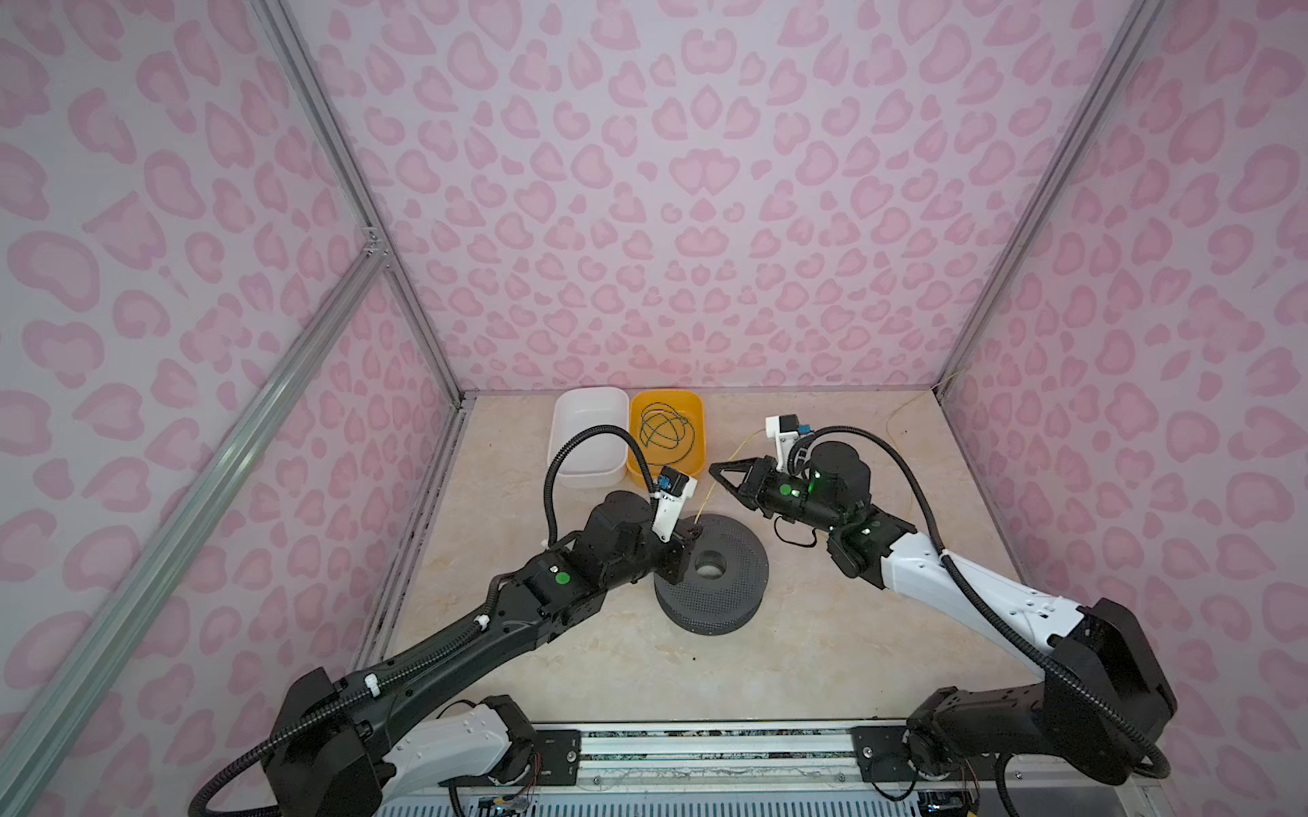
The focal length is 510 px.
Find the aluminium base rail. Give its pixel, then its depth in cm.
(685, 770), 74.1 cm
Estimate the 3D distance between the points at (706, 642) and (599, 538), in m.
0.400
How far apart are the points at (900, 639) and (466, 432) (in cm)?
97.9
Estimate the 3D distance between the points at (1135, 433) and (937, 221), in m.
0.481
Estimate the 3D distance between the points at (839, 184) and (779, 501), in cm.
59.6
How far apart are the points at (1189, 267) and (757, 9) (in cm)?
68.9
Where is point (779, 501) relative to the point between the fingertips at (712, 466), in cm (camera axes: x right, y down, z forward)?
8.2, 4.2, -8.3
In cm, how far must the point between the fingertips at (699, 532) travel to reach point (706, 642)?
22.8
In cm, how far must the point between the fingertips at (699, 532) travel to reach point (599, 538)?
23.2
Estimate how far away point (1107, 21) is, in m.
0.726
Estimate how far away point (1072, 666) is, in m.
0.411
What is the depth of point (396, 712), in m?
0.422
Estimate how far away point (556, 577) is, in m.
0.555
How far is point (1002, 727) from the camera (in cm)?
54.4
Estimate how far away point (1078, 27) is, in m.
0.730
